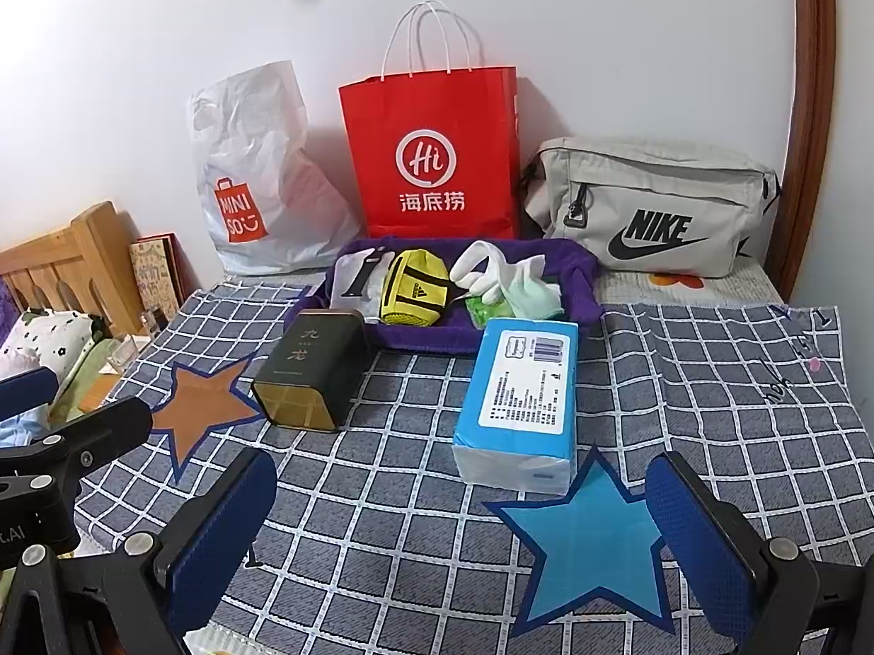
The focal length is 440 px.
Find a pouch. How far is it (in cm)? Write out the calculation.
Location: (415, 288)
Edges: (382, 285), (450, 289)
Apparent size = sqrt((450 - 382)^2 + (289 - 285)^2) = 68 px
True size: about 8.4 cm
Depth = focal length * true size / apparent size = 440 * 8.4 / 68 = 54.4 cm
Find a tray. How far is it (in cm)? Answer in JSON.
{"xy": [578, 288], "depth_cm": 50.8}
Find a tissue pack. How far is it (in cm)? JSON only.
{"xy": [521, 398], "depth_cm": 34.0}
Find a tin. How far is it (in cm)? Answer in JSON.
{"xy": [311, 368], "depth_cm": 38.1}
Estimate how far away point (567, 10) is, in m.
0.503
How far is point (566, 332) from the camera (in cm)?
39.9
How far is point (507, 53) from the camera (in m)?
0.560
